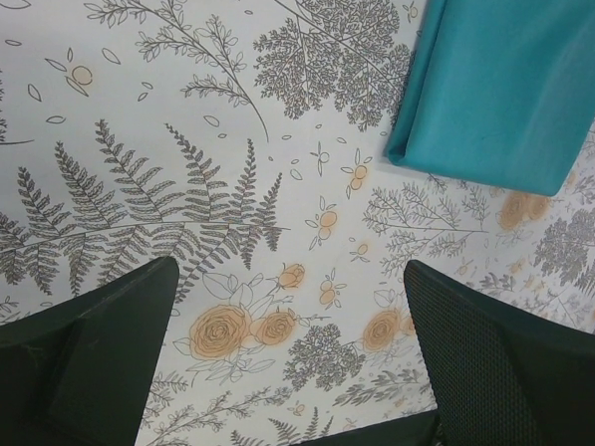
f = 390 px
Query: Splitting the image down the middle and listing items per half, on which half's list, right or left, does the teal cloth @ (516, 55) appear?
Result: Right.
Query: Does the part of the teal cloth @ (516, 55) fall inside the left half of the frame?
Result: No.
